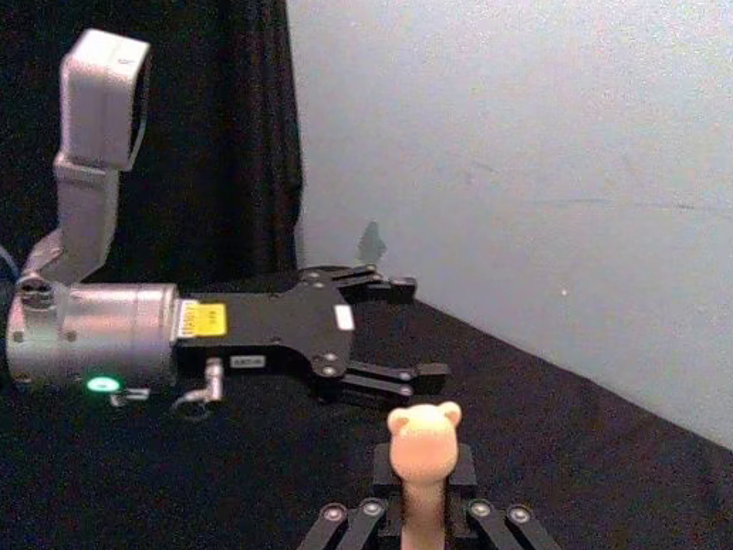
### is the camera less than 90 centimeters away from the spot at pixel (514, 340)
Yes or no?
Yes.

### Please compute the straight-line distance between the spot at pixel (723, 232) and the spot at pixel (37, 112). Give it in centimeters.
85.1 centimeters.

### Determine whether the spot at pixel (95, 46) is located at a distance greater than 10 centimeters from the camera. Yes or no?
Yes.

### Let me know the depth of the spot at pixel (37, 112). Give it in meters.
0.802 meters.

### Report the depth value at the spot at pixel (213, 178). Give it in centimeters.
93.0 centimeters.

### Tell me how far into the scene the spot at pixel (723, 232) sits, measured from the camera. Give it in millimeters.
402 millimeters.

